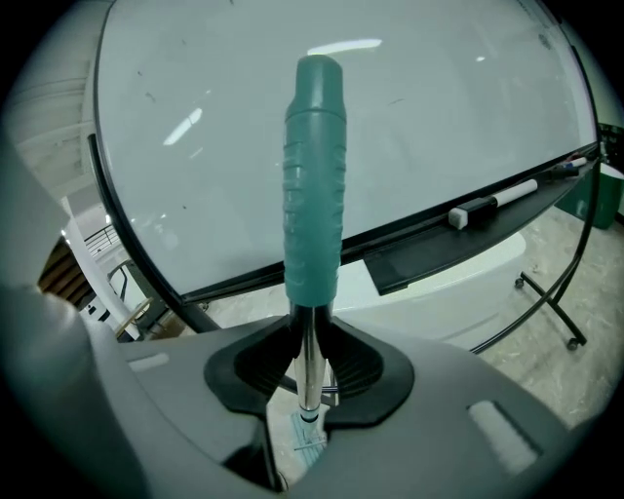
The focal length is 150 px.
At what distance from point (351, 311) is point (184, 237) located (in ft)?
1.209

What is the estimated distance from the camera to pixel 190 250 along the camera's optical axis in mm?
120

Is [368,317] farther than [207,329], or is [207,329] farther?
[368,317]

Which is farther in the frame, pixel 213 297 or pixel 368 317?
pixel 368 317

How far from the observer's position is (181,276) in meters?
0.141

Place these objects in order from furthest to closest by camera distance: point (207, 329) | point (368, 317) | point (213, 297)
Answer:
point (368, 317) → point (207, 329) → point (213, 297)

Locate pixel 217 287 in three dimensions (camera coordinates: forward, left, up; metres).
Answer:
(0.138, 0.100, -0.048)

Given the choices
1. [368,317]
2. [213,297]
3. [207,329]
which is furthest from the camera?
[368,317]

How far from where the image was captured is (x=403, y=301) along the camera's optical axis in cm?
30.8

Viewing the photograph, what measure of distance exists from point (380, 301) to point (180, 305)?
40.5 centimetres

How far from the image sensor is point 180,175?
0.091 meters

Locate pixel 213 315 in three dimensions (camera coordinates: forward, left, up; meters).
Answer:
(1.688, 1.366, -0.999)

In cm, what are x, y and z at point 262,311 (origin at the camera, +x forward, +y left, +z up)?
(140.2, 51.2, -71.0)

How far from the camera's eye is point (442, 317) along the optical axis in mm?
257

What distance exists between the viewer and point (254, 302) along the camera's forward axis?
62.07 inches

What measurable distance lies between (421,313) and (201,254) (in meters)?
0.423

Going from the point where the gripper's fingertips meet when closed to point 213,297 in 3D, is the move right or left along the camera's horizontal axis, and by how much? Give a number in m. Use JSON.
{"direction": "left", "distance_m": 0.106}

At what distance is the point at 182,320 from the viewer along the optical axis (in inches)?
6.96

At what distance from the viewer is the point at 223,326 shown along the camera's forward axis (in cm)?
142.4

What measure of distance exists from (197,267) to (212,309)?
2.387m

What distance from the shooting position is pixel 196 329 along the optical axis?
190 mm

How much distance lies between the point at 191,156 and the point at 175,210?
51 millimetres

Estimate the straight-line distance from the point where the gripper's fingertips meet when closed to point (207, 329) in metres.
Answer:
0.224

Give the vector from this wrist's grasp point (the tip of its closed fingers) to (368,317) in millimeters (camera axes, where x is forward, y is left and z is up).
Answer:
(220, -143, -129)

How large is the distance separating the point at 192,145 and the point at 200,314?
25.2cm
